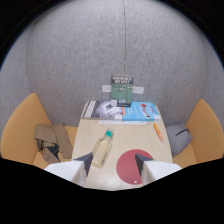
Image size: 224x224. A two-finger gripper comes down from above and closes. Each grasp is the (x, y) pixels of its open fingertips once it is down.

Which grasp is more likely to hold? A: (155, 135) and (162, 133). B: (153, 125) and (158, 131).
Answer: A

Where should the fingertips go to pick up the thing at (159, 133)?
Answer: [[154, 133], [161, 131]]

